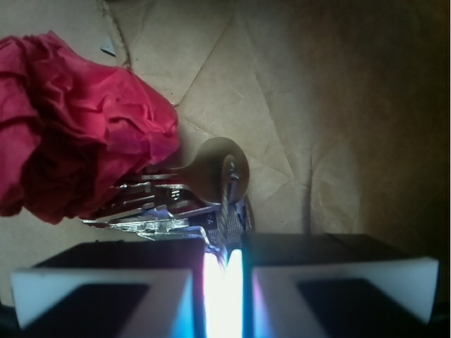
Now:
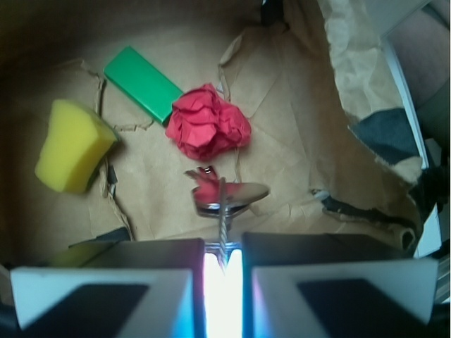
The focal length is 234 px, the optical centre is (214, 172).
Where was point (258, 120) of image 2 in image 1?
[195, 110]
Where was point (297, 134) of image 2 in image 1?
[272, 133]
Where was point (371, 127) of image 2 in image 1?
moved
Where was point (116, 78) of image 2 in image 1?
out of view
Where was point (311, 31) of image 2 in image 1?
out of view
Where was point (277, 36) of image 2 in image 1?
out of view
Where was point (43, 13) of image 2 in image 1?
out of view
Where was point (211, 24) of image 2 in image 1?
out of view
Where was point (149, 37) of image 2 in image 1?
out of view
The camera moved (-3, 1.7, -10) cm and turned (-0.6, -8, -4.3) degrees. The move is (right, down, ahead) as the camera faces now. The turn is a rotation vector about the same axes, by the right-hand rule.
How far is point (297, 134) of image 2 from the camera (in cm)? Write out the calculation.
Same point in image 1: (272, 133)
Lens distortion: small
Without the rotation = (272, 133) rotated by (0.6, 8, 4.3) degrees = (311, 135)
Shift in x = 311 − 297 = 14 px
Pixels from centre = 311 − 214 = 97 px
Depth = (focal length × move right − pixels from centre × move ahead) / shift = (234 × (-3) − 97 × (-10)) / 14 = (-702 − (-970)) / 14 = 268 / 14 = 19.1 cm
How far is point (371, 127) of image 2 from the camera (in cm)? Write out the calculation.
Same point in image 1: it moved, so can't triangulate
Depth ≈ 8.9 cm
